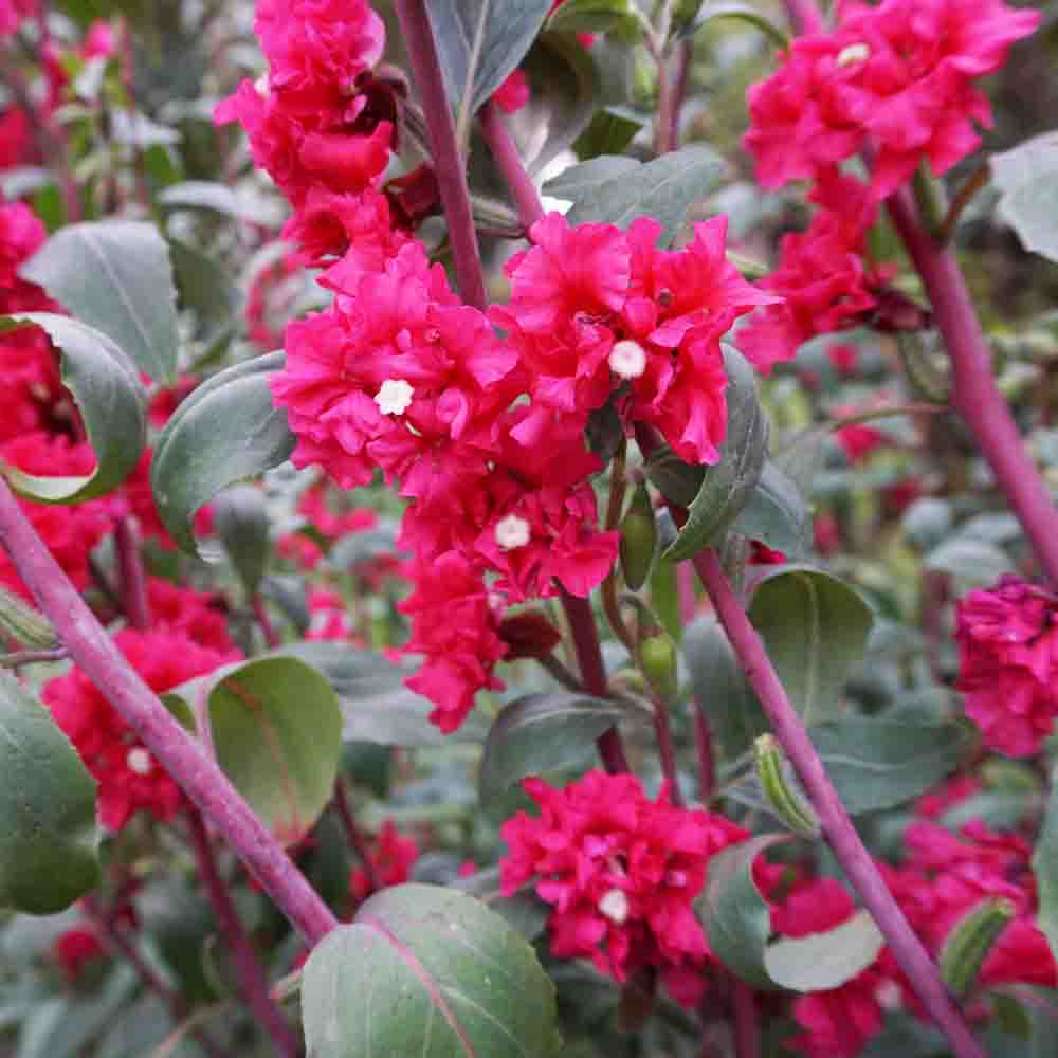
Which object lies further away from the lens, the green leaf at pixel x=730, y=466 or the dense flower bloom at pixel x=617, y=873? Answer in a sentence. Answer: Seen from the camera, of the green leaf at pixel x=730, y=466 and the dense flower bloom at pixel x=617, y=873 the further one is the dense flower bloom.
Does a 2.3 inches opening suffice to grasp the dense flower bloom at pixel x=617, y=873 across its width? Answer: yes
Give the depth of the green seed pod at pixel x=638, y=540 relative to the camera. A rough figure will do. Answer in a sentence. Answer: From the viewpoint of this photo, the green seed pod at pixel x=638, y=540 is 10 inches away.
